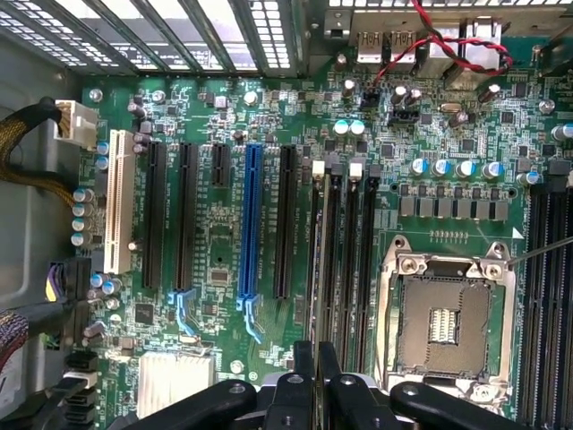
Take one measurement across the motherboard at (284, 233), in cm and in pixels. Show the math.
True size ~ 29.1 cm
Endpoints: (72, 237), (567, 229)
Size in pixels = sqrt((567 - 72)**2 + (237 - 229)**2) = 495 px
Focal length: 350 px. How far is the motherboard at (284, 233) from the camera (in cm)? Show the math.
Depth = focal length * true size / size in pixels = 350 * 29.1 / 495 = 20.6 cm
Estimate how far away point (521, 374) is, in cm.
20.1
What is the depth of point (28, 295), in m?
0.20
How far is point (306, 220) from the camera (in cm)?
21.3
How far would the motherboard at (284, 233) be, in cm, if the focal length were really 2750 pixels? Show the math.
Depth = focal length * true size / size in pixels = 2750 * 29.1 / 495 = 161.7 cm
